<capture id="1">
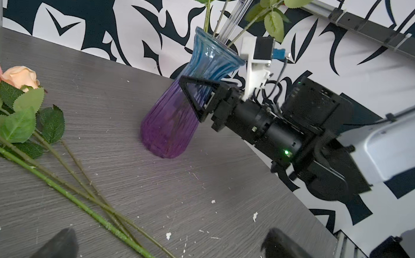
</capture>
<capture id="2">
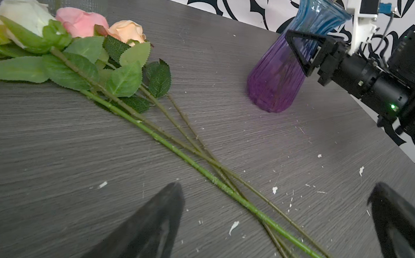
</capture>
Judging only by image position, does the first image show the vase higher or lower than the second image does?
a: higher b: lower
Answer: b
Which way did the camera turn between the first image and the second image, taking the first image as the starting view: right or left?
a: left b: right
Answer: a
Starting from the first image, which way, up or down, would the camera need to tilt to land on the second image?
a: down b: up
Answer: a
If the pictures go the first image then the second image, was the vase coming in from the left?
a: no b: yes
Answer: b
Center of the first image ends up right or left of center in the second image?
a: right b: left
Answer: a
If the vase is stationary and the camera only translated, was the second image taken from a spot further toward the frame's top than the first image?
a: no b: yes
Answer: a
